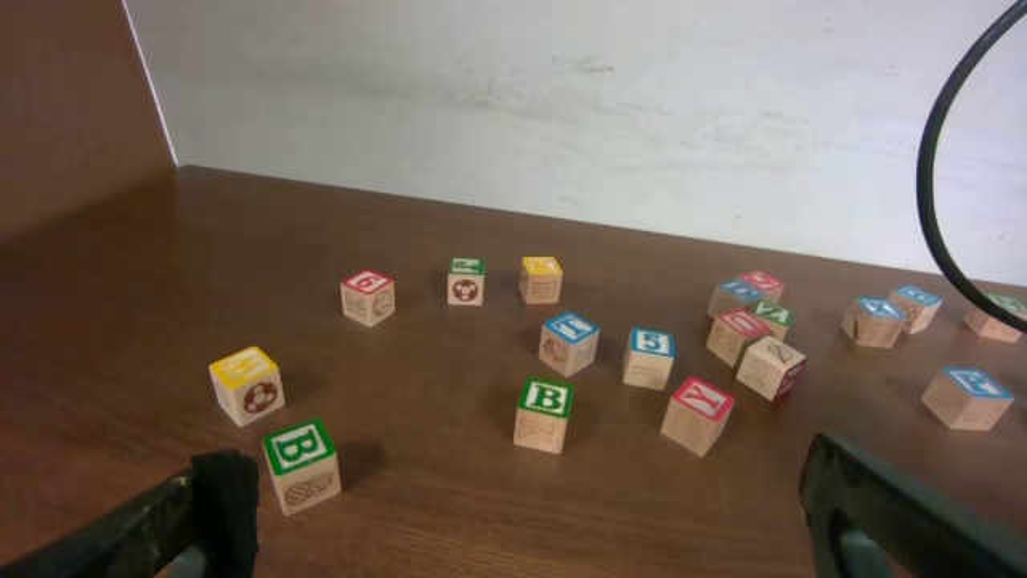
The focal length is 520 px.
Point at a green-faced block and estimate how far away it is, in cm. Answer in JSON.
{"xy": [548, 395], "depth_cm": 31.7}
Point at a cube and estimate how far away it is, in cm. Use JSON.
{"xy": [244, 374], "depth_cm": 31.1}
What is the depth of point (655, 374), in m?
0.37
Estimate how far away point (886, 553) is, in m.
0.07
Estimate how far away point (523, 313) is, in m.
0.45
